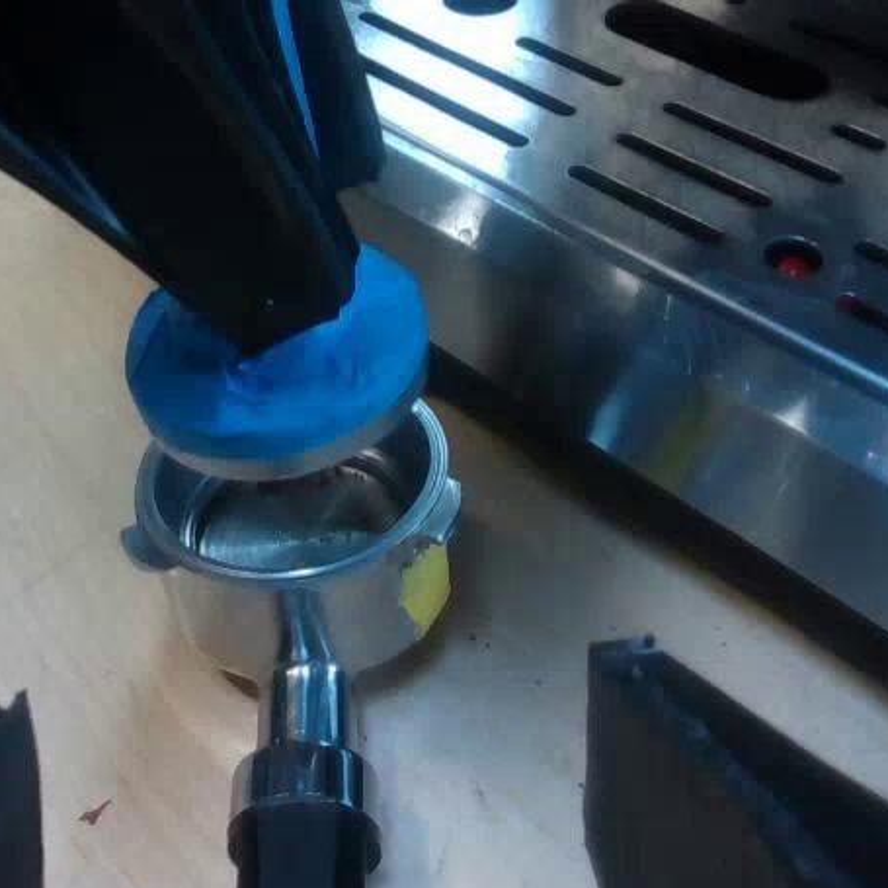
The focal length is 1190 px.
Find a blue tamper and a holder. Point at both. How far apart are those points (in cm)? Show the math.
Blue tamper: at (274, 381), depth ≈ 18.5 cm
Holder: at (235, 586), depth ≈ 20.7 cm
Difference across the image ≈ 3.4 cm
Depth difference = 20.7 − 18.5 = 2.2 cm
Total distance = √(difference across the image² + depth difference²) = √(3.4² + 2.2²) = 4.0 cm
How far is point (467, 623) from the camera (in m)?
0.246
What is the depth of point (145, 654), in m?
0.248
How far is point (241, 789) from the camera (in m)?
0.205
